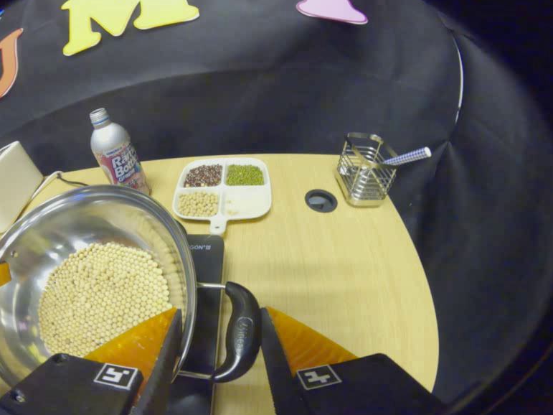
Of point (178, 357) and the induction cooktop @ (199, 332), the one nearer the lens is point (178, 357).
Between point (241, 73) and point (268, 117), the one lying at greater depth is point (268, 117).
Comparing point (265, 248) and point (78, 278), the smaller distance from the camera belongs to point (78, 278).
From the viewpoint of this photo, point (121, 229) is 19.6cm away.
In camera coordinates, point (104, 306) has a depth of 15.1cm.
